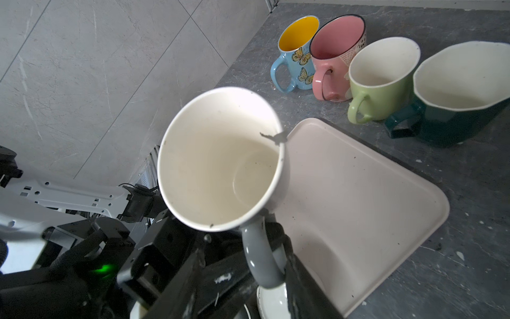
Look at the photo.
Turning the photo 90 degrees so its left edge becomes the bottom, would the blue butterfly mug at pixel (296, 37) be below or above the gripper?
1) above 2) below
1)

To push the pink mug at pixel (339, 40) off the nearer of the photo's left and right edges, which side of it do I poke, left or right?
1) right 2) left
2)

Gripper's trailing side when heading for the pink mug at pixel (339, 40), camera view: right or left?
1) right 2) left
2)

If the arm jogs its gripper a bit to the left in the camera image, does that move it away from or toward the blue butterfly mug at pixel (296, 37)?
1) away from 2) toward
1)

